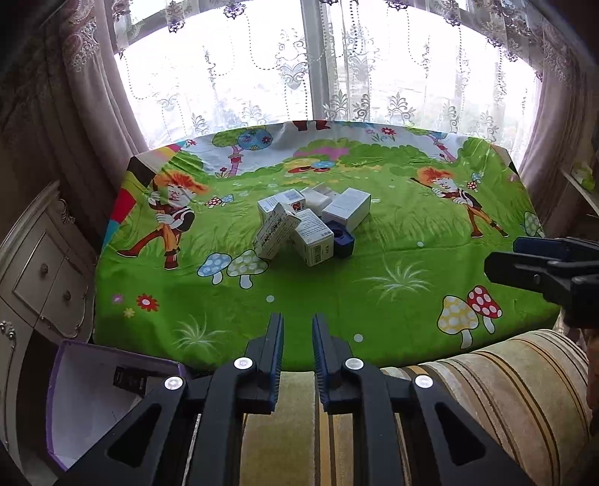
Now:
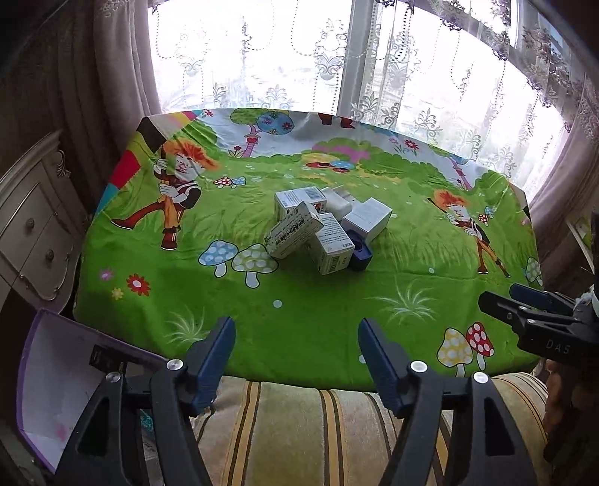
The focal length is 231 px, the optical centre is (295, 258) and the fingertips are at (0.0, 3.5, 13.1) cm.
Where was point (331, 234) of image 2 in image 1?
[310, 227]
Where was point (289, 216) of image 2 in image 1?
[269, 218]
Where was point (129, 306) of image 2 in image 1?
[140, 324]
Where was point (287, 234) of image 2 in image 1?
[269, 235]
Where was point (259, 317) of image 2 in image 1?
[254, 313]
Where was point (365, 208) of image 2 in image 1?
[344, 199]
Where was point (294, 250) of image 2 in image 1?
[280, 248]
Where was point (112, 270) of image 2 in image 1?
[122, 294]
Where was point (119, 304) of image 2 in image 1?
[131, 322]
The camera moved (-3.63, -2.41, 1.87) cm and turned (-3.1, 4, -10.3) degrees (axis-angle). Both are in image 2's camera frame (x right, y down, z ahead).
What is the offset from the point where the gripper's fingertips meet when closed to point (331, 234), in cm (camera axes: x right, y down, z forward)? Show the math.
Match in image 1: (310, 227)
Lens distortion: small
Without the rotation = (310, 227) rotated by (3.1, -4, 10.3) degrees = (300, 216)
Parallax in x = 300 − 331 = -31 px
Pixels from centre = 300 − 295 = 5 px
Depth = (focal length × move right − pixels from centre × move ahead) ÷ parallax = (231 × (-3.63) − 5 × 1.87) ÷ (-31) = (-838.53 − 9.35) ÷ (-31) = -847.88 ÷ (-31) = 27.4 cm
Right of the camera = (x − centre x) × depth ÷ focal length = (331 − 295) × 27.4 ÷ 231 = 4.3 cm
Down from the camera = (y − centre y) × depth ÷ focal length = (234 − 258) × 27.4 ÷ 231 = -2.8 cm
Offset = (right, down, depth) − fingertips = (4.3, -2.8, 27.4) − (0.0, 3.5, 13.1) = (4.3, -6.3, 14.3) cm
Between the fingers? no
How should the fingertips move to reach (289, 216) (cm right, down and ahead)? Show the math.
Match in image 1: (269, 218)
Lens distortion: small
Without the rotation = (269, 218) rotated by (3.1, -4, 10.3) degrees = (261, 199)
Parallax in x = 261 − 289 = -28 px
Pixels from centre = 261 − 295 = -34 px
Depth = (focal length × move right − pixels from centre × move ahead) ÷ parallax = (231 × (-3.63) − (-34) × 1.87) ÷ (-28) = (-838.53 − (-63.58)) ÷ (-28) = -774.95 ÷ (-28) = 27.7 cm
Right of the camera = (x − centre x) × depth ÷ focal length = (289 − 295) × 27.7 ÷ 231 = -0.7 cm
Down from the camera = (y − centre y) × depth ÷ focal length = (216 − 258) × 27.7 ÷ 231 = -5.0 cm
Offset = (right, down, depth) − fingertips = (-0.7, -5.0, 27.7) − (0.0, 3.5, 13.1) = (-0.7, -8.5, 14.6) cm
Between the fingers? no
